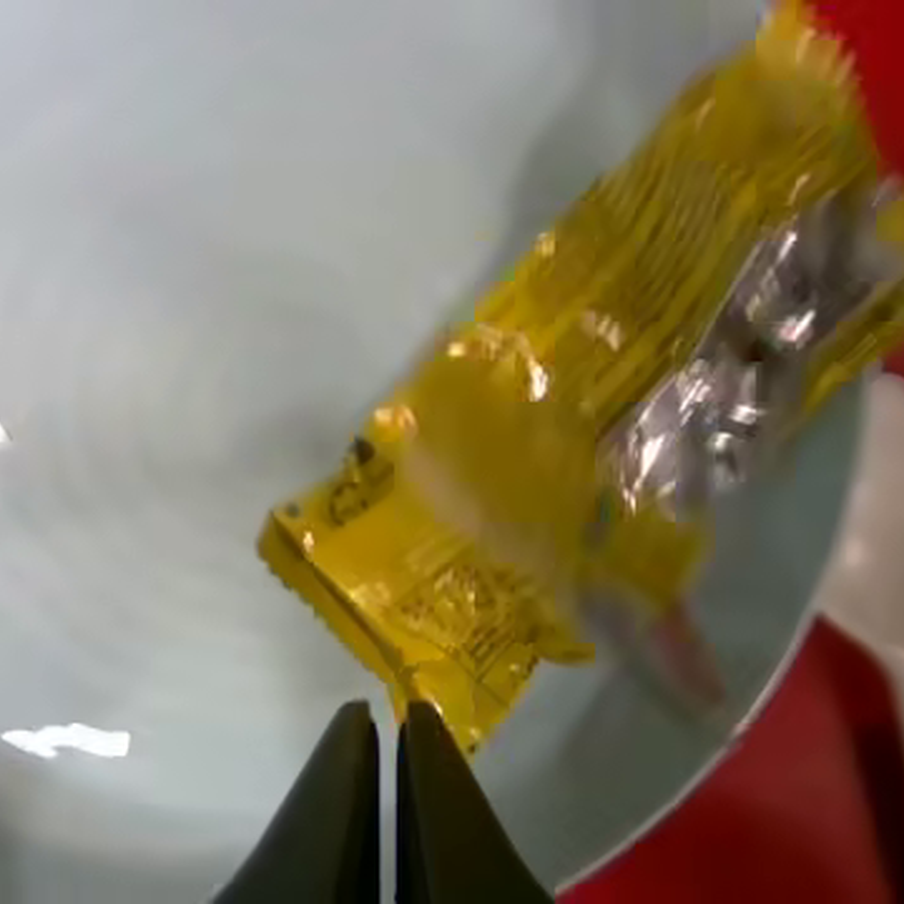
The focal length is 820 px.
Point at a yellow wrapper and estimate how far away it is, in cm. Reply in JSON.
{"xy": [513, 518], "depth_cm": 12.4}
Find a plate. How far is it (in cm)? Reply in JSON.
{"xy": [38, 252], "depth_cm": 12.6}
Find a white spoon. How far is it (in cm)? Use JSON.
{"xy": [887, 588], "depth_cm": 14.7}
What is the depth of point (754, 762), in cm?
16.0
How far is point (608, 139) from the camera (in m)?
0.133
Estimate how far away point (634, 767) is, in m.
0.138
